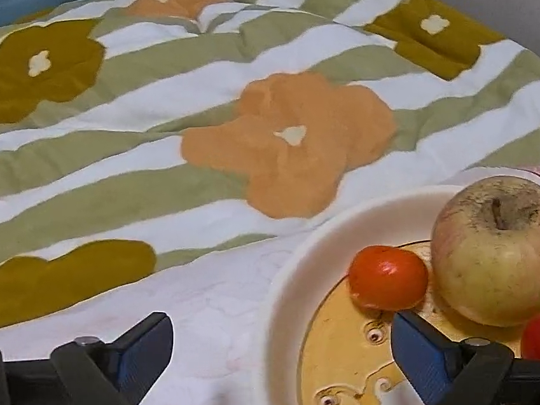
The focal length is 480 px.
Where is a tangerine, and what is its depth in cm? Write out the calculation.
Location: (387, 278)
Edge pixels: (346, 275), (428, 284)
Span in pixels = sqrt((428 - 346)**2 + (284 - 275)**2) = 82 px
Actual span ~ 3.9 cm
Depth = focal length * actual span / span in pixels = 480 * 3.9 / 82 = 22.8 cm
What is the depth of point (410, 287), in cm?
21.3
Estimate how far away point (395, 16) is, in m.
0.799
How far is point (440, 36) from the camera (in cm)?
73.1
